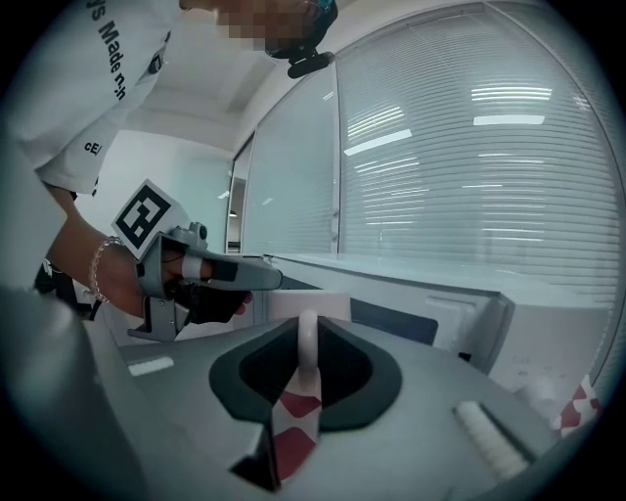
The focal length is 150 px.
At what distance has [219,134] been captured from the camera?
2146 mm

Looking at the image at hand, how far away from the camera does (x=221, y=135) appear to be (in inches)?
85.26

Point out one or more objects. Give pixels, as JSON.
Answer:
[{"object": "handle", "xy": [307, 337]}]

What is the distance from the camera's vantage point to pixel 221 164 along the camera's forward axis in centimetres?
215.3
